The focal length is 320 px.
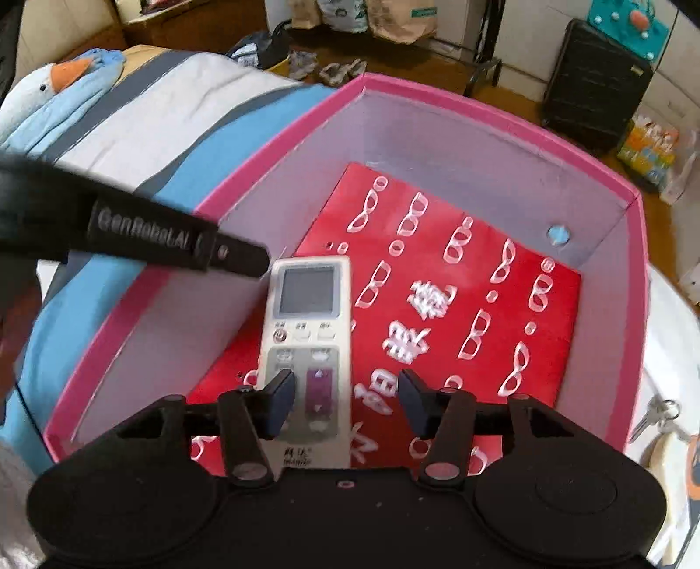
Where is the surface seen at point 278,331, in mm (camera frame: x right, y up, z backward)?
(-40, -16, -188)

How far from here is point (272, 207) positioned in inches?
7.27

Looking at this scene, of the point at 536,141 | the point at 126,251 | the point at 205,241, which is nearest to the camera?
the point at 126,251

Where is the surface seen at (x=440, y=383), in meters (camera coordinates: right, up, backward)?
(0.055, -0.046, -0.182)

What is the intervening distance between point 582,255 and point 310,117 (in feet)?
0.70

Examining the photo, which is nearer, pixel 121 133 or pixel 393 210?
pixel 393 210

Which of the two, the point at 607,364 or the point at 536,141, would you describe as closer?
the point at 607,364

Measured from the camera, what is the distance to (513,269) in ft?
0.68

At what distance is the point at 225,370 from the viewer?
19.0 cm

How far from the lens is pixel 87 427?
0.11 meters

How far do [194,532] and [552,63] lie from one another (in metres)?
1.60

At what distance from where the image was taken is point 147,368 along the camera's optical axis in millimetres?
142

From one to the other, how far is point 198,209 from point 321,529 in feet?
0.47

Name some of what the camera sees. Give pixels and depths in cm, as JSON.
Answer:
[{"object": "white plastic remote control", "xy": [306, 345], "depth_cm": 18.3}]

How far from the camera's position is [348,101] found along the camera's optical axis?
189 mm

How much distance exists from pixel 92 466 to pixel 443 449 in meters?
0.08

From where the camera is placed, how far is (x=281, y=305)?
0.20m

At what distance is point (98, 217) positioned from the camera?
0.207 ft
